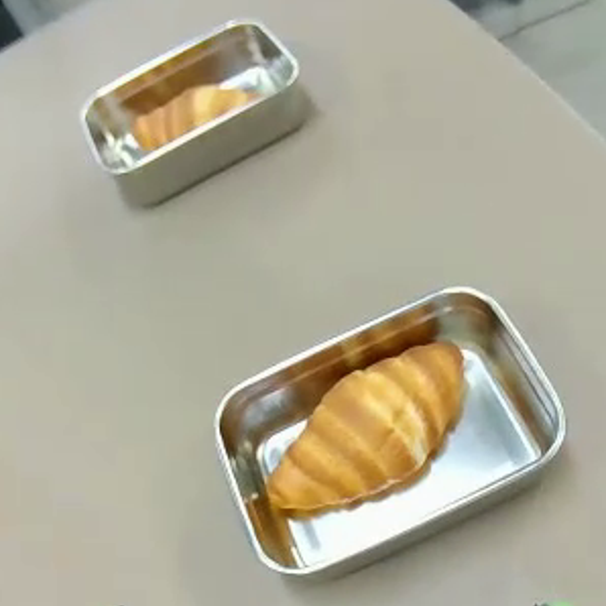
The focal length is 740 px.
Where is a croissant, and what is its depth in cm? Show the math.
Position in the image: (383, 419)
Endpoints: (273, 470), (461, 394)
Apparent size = sqrt((461 - 273)**2 + (470 - 394)**2) = 203 px
Real size ~ 12.3 cm
Distance = focal length * real size / apparent size = 740 * 12.3 / 203 = 44.8 cm
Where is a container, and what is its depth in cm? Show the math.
Position in the image: (509, 434)
Endpoints: (237, 503), (538, 364)
Apparent size = sqrt((538 - 237)**2 + (503 - 364)**2) = 332 px
Real size ~ 19.0 cm
Distance = focal length * real size / apparent size = 740 * 19.0 / 332 = 42.3 cm
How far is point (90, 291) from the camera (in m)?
0.590
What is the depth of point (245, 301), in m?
0.539
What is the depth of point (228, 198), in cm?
59.4
